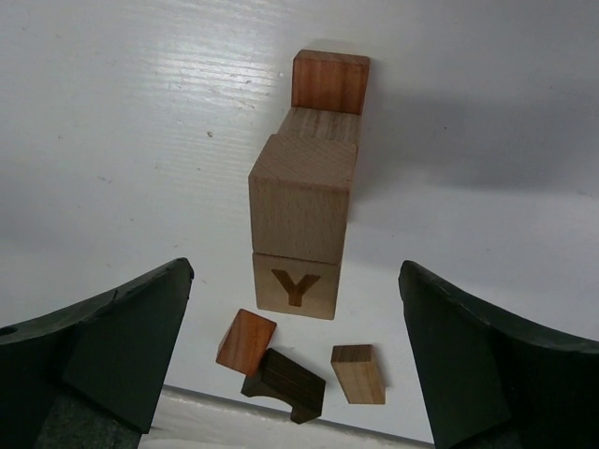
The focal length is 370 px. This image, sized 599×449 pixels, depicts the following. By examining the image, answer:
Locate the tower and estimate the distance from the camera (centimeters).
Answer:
(304,178), 10.8 centimeters

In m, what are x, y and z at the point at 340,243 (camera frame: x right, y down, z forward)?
(0.011, 0.007, 0.116)

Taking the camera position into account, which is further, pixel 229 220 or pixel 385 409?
pixel 385 409

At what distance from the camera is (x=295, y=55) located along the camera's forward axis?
0.154 metres

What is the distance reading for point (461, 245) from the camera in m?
0.199

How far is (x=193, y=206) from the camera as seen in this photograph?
0.214m

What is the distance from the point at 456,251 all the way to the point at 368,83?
0.343ft

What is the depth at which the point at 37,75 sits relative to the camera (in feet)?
0.587

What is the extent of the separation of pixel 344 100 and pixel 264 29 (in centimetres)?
4.4

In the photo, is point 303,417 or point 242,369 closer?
point 242,369

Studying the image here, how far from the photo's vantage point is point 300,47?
0.152 metres

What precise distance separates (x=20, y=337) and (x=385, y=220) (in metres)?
0.162

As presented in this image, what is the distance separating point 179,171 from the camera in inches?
7.90

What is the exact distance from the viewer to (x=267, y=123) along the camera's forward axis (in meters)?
0.175

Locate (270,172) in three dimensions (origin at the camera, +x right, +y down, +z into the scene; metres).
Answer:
(-0.011, -0.015, 0.109)

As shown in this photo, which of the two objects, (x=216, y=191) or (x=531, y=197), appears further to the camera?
(x=216, y=191)

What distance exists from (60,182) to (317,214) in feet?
0.618

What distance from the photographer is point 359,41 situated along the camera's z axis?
0.147 meters
